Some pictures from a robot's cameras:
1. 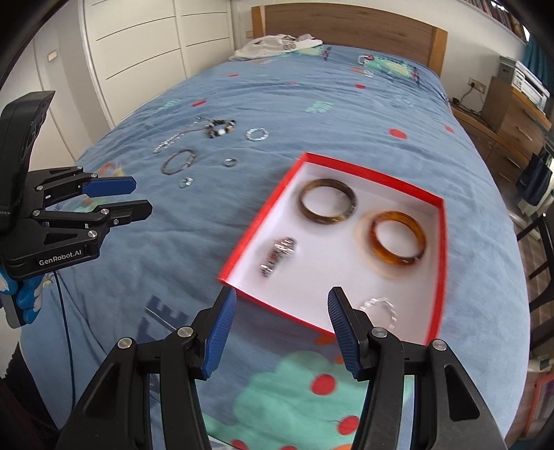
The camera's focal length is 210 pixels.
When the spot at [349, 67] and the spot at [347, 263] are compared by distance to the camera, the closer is the spot at [347, 263].
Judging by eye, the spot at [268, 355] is 169 mm from the camera.
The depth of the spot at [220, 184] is 294 mm.
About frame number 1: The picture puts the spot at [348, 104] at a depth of 484 mm.
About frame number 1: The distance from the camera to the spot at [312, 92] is 529 mm.
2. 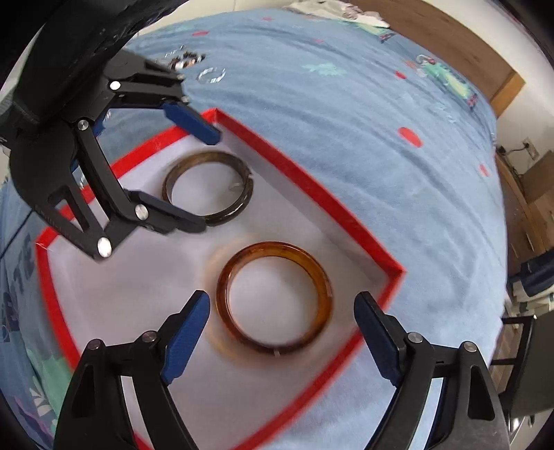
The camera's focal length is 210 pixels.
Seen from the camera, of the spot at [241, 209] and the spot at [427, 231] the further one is the spot at [427, 231].
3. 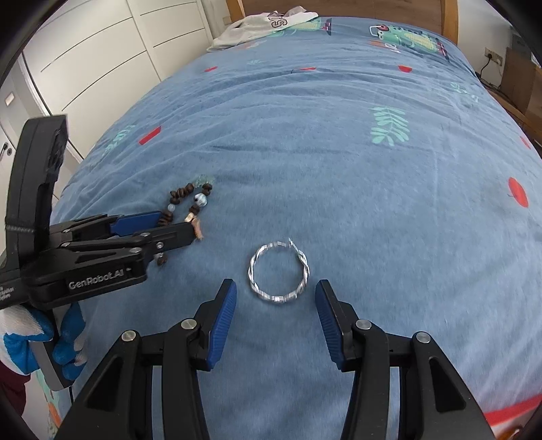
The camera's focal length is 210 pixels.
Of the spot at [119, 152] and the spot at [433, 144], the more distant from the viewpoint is the spot at [119, 152].
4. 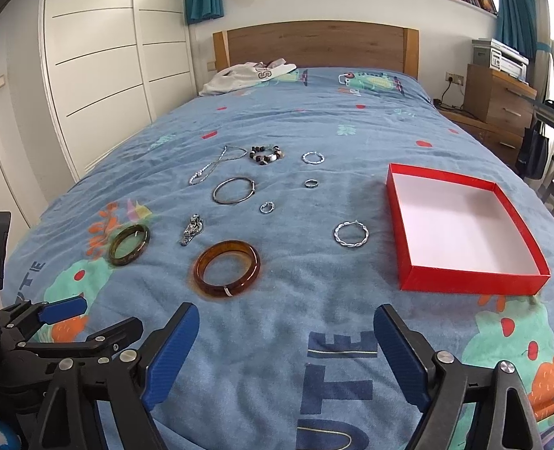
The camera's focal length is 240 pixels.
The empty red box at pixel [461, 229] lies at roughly 267 mm from the camera.
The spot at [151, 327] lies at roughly 208 mm from the camera.
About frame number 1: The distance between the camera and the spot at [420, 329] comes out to 162 mm.
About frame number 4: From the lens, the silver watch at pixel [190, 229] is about 322 mm away.
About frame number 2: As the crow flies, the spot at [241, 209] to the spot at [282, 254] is 45 mm.
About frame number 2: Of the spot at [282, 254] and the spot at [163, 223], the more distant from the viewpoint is the spot at [282, 254].
